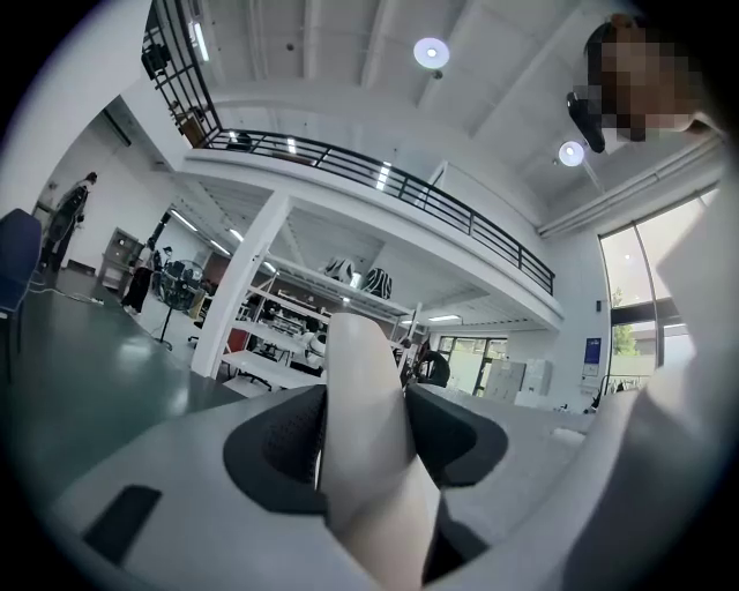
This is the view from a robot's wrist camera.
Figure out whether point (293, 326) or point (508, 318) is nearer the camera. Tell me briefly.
Point (508, 318) is the nearer one.
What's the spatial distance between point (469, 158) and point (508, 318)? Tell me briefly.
Roughly 12.4ft.
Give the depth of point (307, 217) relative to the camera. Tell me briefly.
Around 8.9ft.
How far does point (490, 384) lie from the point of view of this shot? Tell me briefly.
10.2ft from the camera.
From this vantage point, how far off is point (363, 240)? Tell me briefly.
Maybe 9.4ft.
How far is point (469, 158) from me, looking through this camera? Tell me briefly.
Estimated at 9.8ft.
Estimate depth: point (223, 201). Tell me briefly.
Approximately 9.4ft.
